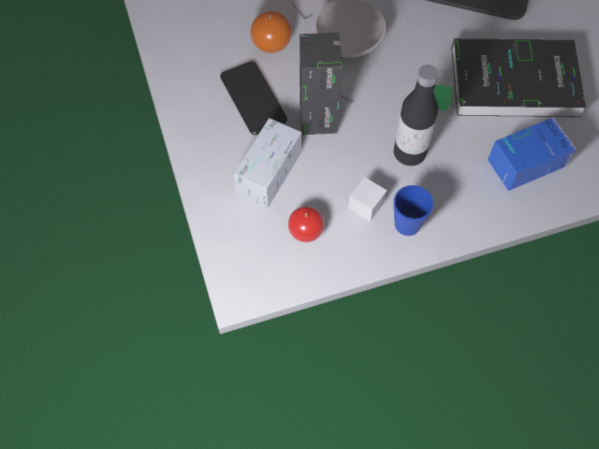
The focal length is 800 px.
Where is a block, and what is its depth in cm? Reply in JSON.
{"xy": [443, 96], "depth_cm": 145.6}
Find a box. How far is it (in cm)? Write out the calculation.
Pixel: (319, 82)
Endpoints: (299, 83), (341, 83)
Size in the image = 341 - 299 = 42 px
True size ~ 6.8 cm
Depth = focal length * true size / size in the image = 800 * 6.8 / 42 = 129.5 cm
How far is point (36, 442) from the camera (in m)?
1.945
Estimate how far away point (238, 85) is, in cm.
149.6
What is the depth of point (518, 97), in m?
1.456
